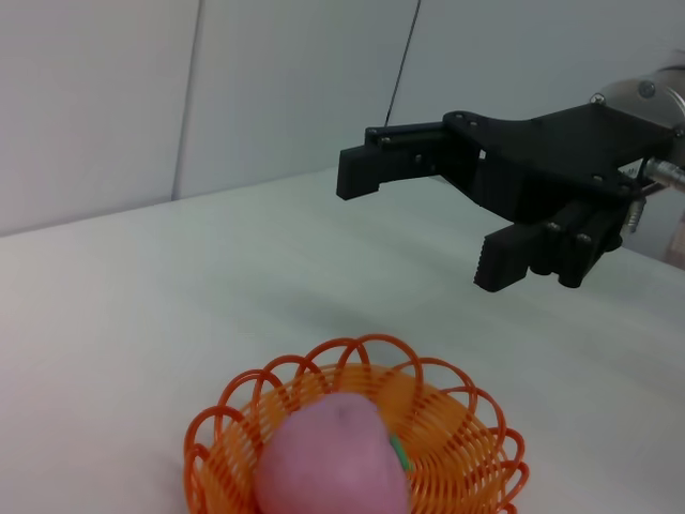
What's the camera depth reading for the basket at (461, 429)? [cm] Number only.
31.3
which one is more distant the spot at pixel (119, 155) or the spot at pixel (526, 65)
spot at pixel (526, 65)
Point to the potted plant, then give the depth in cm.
Potted plant not found
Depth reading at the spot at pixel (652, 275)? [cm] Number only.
68.3
